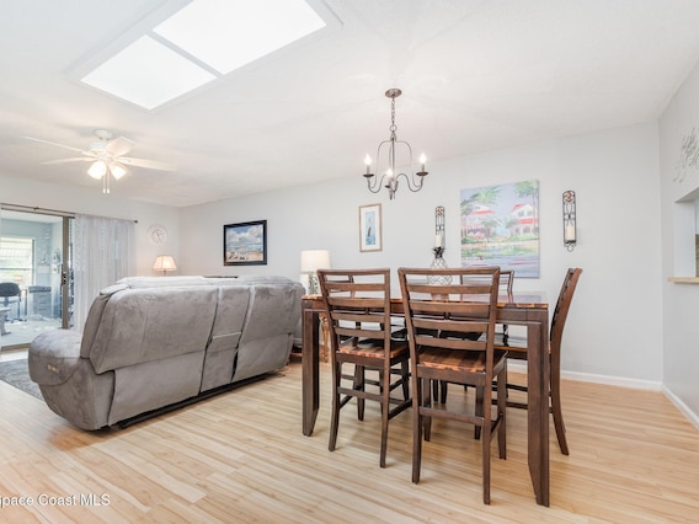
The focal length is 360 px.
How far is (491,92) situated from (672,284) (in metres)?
2.04

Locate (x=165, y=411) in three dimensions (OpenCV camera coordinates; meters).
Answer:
(-1.34, 1.09, 2.60)

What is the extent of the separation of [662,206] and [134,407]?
4358 mm

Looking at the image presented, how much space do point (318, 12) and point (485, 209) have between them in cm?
277

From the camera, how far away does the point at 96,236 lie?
213 inches

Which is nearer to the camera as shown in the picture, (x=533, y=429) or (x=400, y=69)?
(x=533, y=429)

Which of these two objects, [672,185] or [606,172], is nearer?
[672,185]

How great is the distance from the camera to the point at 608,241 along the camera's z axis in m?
3.40

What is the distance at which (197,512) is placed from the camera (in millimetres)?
1533

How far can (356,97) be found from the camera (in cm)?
268

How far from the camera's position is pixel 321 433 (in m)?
2.30

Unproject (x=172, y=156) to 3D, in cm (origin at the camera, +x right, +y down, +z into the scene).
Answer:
(-195, -116, 393)

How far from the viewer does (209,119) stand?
2990 millimetres

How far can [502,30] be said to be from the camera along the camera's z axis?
6.41 feet

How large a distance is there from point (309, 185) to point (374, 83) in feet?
9.44

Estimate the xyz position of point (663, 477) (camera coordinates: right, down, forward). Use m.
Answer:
(1.54, 1.06, 1.84)

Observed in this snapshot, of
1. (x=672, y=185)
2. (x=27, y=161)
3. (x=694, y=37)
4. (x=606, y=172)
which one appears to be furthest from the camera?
(x=27, y=161)

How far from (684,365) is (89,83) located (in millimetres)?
4562

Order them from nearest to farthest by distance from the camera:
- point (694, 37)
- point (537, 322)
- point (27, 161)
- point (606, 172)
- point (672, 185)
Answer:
point (537, 322), point (694, 37), point (672, 185), point (606, 172), point (27, 161)

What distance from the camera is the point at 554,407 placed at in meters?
2.11

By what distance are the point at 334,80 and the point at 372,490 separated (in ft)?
7.87

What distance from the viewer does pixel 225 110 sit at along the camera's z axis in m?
2.81

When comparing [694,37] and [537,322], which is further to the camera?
[694,37]
